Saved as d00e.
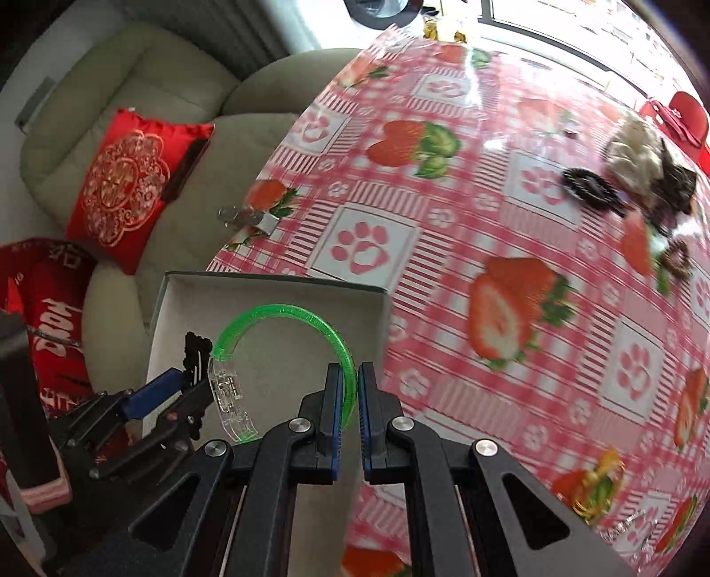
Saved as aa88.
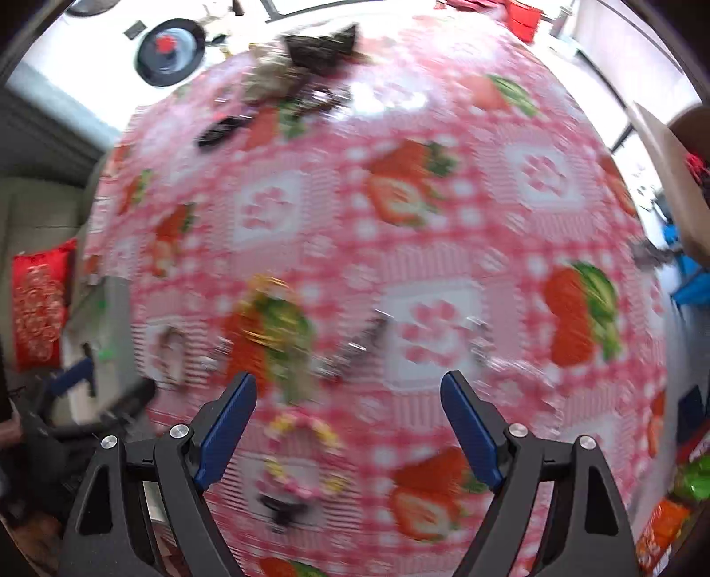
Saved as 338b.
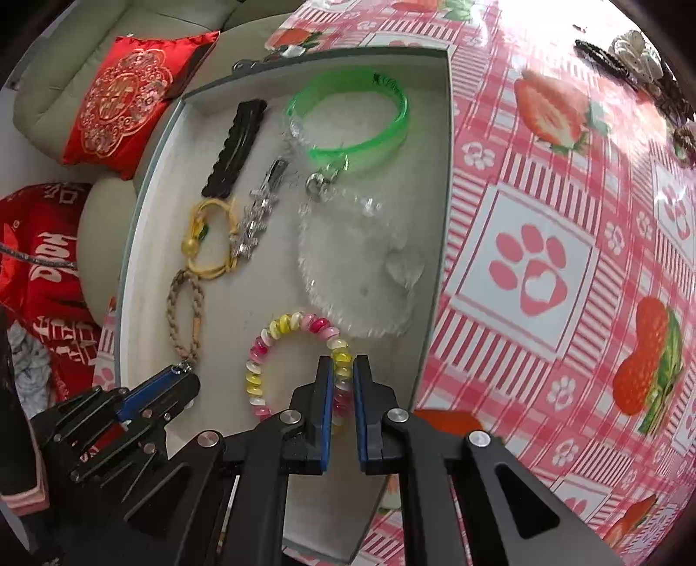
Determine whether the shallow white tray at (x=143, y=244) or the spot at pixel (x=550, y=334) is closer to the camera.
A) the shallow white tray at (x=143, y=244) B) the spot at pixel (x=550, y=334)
B) the spot at pixel (x=550, y=334)
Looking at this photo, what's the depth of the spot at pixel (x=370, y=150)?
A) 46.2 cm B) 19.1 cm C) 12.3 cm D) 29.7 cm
C) 12.3 cm
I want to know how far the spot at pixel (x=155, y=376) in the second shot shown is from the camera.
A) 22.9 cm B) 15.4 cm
A) 22.9 cm
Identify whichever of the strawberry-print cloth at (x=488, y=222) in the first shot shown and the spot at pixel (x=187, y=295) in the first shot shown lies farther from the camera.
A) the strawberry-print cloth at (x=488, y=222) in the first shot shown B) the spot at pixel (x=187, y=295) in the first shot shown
B) the spot at pixel (x=187, y=295) in the first shot shown
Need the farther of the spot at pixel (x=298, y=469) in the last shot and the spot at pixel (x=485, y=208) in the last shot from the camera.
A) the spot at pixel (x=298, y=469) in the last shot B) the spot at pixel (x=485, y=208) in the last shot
B) the spot at pixel (x=485, y=208) in the last shot
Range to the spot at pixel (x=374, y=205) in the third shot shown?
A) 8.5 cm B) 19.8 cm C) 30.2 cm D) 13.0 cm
D) 13.0 cm
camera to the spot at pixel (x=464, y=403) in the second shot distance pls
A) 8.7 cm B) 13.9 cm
A) 8.7 cm
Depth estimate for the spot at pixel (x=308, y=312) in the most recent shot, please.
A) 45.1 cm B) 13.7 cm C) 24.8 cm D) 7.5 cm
B) 13.7 cm
